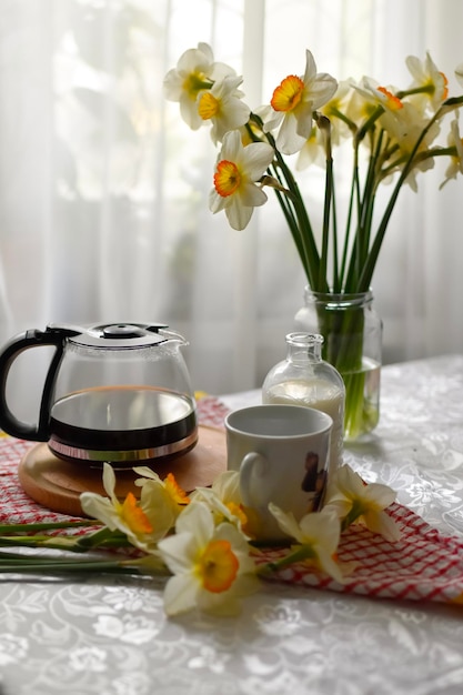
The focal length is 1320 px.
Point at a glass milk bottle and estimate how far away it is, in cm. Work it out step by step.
Position in the image: (309, 385)
Endpoints: (287, 335), (341, 462)
Apparent size = √((341 - 287)² + (462 - 335)²) = 138 px
Physical size ≈ 12.0 cm
Distance from the camera = focal length · physical size / apparent size = 1320 · 12.0 / 138 = 114.8 cm
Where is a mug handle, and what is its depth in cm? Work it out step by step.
Position in the image: (247, 477)
Endpoints: (252, 507), (253, 451)
Apparent size = √((253 - 252)² + (507 - 451)²) = 56 px
Physical size ≈ 4.3 cm
Distance from the camera = focal length · physical size / apparent size = 1320 · 4.3 / 56 = 101.4 cm
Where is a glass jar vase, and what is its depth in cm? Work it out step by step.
Position in the image: (349, 351)
Endpoints: (331, 293), (371, 430)
Apparent size = √((371 - 331)² + (430 - 293)²) = 143 px
Physical size ≈ 13.7 cm
Distance from the camera = focal length · physical size / apparent size = 1320 · 13.7 / 143 = 126.5 cm
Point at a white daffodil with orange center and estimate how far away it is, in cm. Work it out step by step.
Position in the image: (207, 564)
Endpoints: (191, 503), (219, 613)
Apparent size = √((219 - 191)² + (613 - 503)²) = 114 px
Physical size ≈ 8.1 cm
Distance from the camera = focal length · physical size / apparent size = 1320 · 8.1 / 114 = 93.8 cm
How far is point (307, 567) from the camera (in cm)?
99.8
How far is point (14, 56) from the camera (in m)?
1.641
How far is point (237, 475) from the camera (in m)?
1.013
